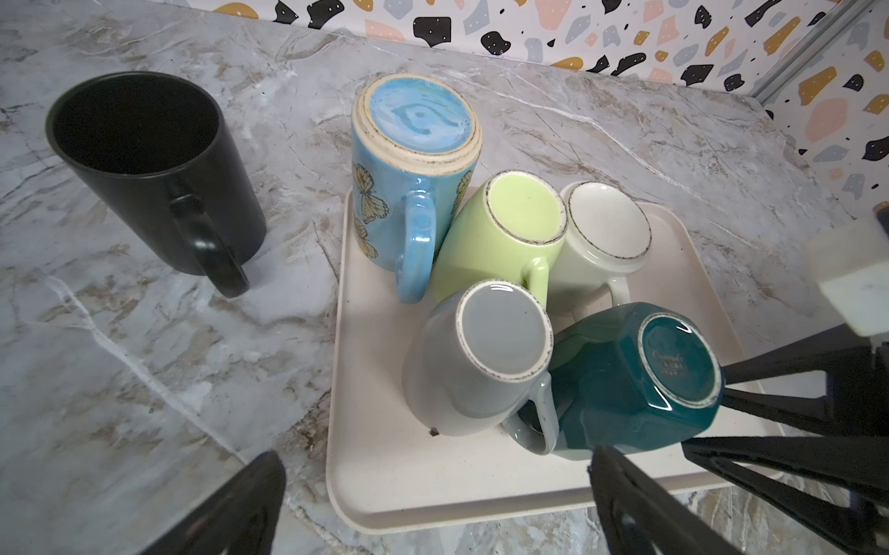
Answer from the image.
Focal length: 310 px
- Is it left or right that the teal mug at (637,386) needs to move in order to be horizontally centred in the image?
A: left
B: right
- A: left
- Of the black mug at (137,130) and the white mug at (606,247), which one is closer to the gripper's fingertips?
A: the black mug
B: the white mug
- B: the white mug
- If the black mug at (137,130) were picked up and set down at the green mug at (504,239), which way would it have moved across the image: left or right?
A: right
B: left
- A: right
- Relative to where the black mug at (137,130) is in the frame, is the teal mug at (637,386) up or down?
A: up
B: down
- B: down
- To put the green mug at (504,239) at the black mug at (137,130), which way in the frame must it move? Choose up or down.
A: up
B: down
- A: up
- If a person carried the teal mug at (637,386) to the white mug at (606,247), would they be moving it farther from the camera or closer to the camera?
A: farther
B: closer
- A: farther
